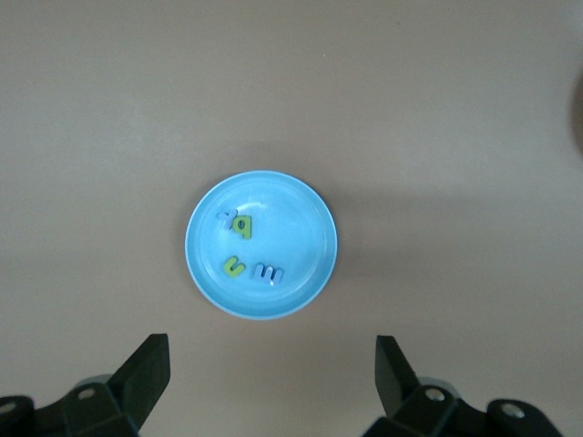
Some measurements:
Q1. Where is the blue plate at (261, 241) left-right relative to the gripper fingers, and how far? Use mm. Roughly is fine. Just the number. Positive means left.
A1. +35

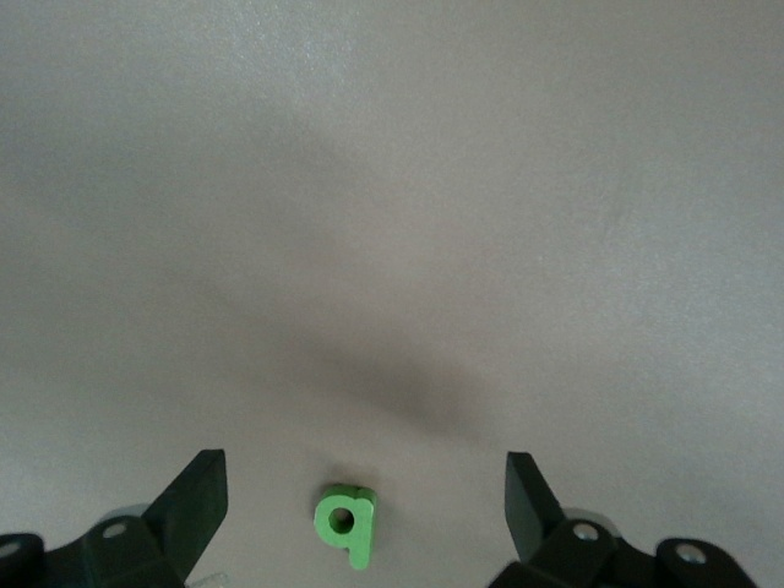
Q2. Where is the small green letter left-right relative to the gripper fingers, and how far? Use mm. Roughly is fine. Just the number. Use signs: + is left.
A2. +11

